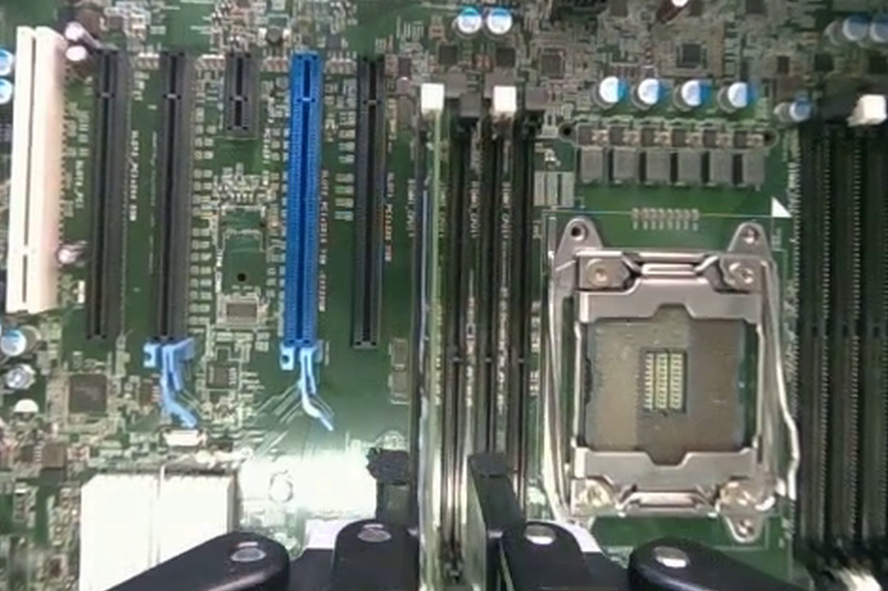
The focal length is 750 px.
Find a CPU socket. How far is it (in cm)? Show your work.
Position in the image: (664, 397)
Edges: (665, 513), (674, 249)
Span in the image = sqrt((674 - 665)^2 + (513 - 249)^2) = 264 px
True span: about 8.5 cm
Distance from the camera = focal length * true span / span in the image = 750 * 8.5 / 264 = 24.1 cm
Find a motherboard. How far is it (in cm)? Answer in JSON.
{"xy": [560, 201], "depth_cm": 24.2}
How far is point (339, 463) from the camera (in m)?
0.24
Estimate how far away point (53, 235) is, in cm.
23.2
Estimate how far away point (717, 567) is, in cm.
10.0
